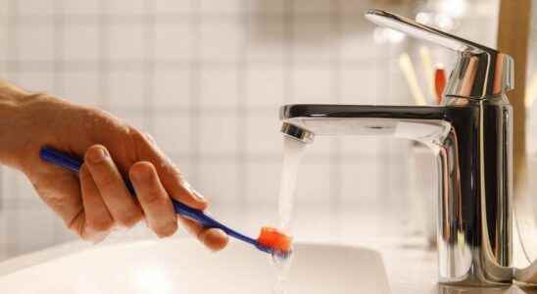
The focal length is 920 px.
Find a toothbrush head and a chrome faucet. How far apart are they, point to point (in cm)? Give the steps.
Toothbrush head: at (274, 241), depth ≈ 62.1 cm
Chrome faucet: at (455, 151), depth ≈ 60.1 cm
Difference in the image plane ≈ 13.2 cm
Depth difference = 62.1 − 60.1 = 2.0 cm
Distance = √(difference in the image plane² + depth difference²) = √(13.2² + 2.0²) = 13.4 cm
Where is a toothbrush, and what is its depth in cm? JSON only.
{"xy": [263, 242], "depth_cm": 62.0}
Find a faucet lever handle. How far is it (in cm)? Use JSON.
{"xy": [469, 64], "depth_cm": 58.9}
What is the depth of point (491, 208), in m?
0.595
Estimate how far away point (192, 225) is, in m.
0.639
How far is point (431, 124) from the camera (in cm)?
59.2
